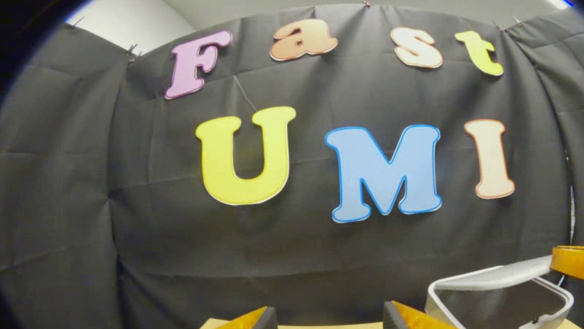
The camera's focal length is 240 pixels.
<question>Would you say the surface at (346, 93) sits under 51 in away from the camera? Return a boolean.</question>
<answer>True</answer>
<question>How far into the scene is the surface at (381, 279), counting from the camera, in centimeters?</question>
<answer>About 55.0 cm.</answer>
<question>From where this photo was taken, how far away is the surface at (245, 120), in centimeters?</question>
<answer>About 71.5 cm.</answer>
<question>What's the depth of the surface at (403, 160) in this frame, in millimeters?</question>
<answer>About 595 mm.</answer>
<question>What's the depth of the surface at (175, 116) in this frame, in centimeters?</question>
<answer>About 77.1 cm.</answer>
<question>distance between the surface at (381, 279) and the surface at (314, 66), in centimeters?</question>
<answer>About 77.3 cm.</answer>
